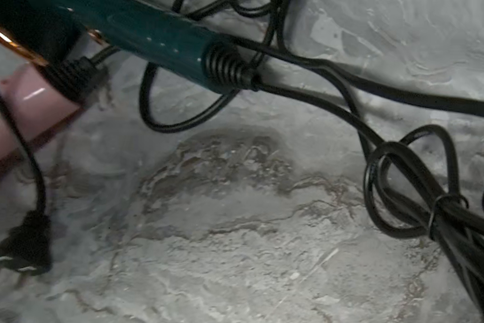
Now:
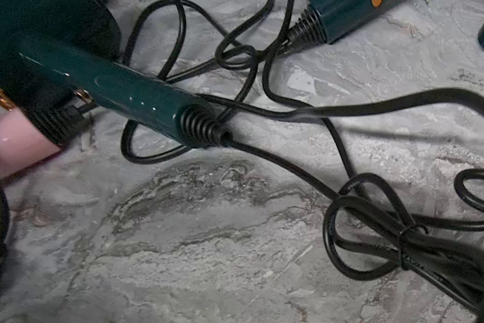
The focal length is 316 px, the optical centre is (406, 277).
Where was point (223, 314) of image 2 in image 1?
[253, 313]
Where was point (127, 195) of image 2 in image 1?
[152, 169]
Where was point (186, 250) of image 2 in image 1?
[214, 240]
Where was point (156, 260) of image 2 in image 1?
[187, 247]
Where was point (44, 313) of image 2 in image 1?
[92, 291]
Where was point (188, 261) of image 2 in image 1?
[217, 252]
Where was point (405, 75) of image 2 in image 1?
[448, 31]
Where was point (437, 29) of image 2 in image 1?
out of view
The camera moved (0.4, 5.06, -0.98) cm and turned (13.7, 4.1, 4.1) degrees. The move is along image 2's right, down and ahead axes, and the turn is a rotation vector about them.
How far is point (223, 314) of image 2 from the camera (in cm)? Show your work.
Match in image 1: (253, 313)
Lens distortion: small
Corrected for the turn = (253, 313) rotated by (-13.7, -4.1, -4.1) degrees = (219, 410)
Disparity in y = 410 − 314 = 96 px
Pixels from centre = 410 − 277 = 133 px
Depth = (focal length × move down − pixels from centre × move ahead) / disparity = (316 × 5.06 − 133 × (-0.98)) / 96 = (1598.96 − (-130.34)) / 96 = 1729.3 / 96 = 18.0 cm
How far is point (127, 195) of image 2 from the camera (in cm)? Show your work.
Match in image 1: (152, 169)
Lens distortion: small, but non-square pixels can throw off triangulation
Estimated depth ≈ 22.7 cm
